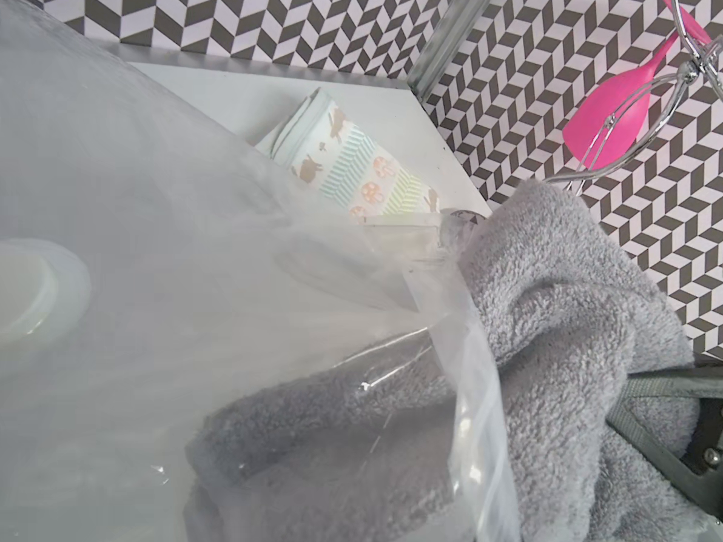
(1) What is the depth value of the surface at (194, 56) in cm? A rough figure will do. Say it as you would aloud.
Solution: fifty centimetres
(2) State how much farther from the camera the surface at (436, 57) is than the surface at (646, 469). I need it in cm. A rough figure will do. Say it as you would aloud.
Solution: fifty-two centimetres
(3) Length of the straight line joining the surface at (540, 343) and the surface at (436, 57) in cm? A rough figure will do. Say it as you would aloud.
Solution: sixty-four centimetres
(4) how far is it the surface at (646, 469) to the surface at (194, 56)
I need it in cm. A rough figure will do. Say it as you would aloud.
Solution: fifty-four centimetres
